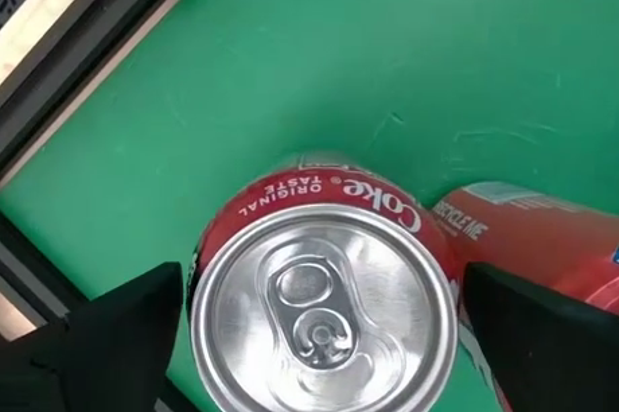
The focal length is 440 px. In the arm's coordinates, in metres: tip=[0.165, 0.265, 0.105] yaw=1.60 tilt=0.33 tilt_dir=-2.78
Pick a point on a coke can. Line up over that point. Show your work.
Coke can: at (318, 313)
Spot straight below the gripper: (324, 281)
Gap right in the picture ≈ 0.000 m
Gap up in the picture ≈ -0.003 m
Picture right, in the arm's axes = (cos(yaw), sin(yaw)) = (cos(1.60), sin(1.60)) = (-0.029, 1.000)
Picture up, in the arm's axes = (-sin(yaw), cos(yaw)) = (-1.000, -0.029)
Move = gap right × picture right + gap up × picture up = 0.000 × (-0.029, 1.000) + (-0.003) × (-1.000, -0.029) = (0.003, 0.000) m
Target = tip + move = (0.165, 0.265) + (0.003, 0.000) = (0.168, 0.265) m
Length of the move = √(0.003² + 0.000²) = 0.003 m
Lined up to begin with (within 0.02 m)? 0.003 < 0.02, so yes
